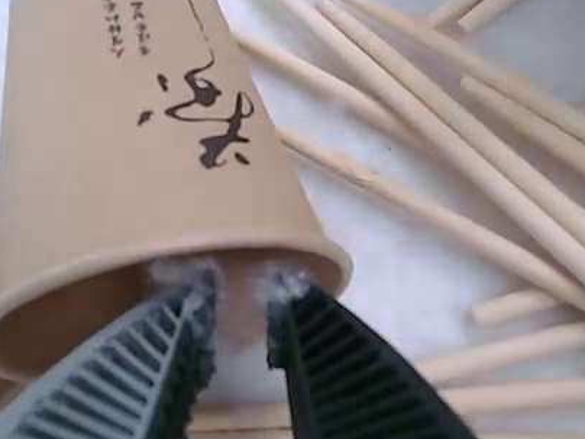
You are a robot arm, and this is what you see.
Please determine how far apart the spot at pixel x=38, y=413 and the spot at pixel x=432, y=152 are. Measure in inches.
3.8in
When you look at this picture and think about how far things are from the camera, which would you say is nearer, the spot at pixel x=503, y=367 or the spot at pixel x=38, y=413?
the spot at pixel x=38, y=413
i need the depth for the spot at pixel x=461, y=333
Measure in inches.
5.7in
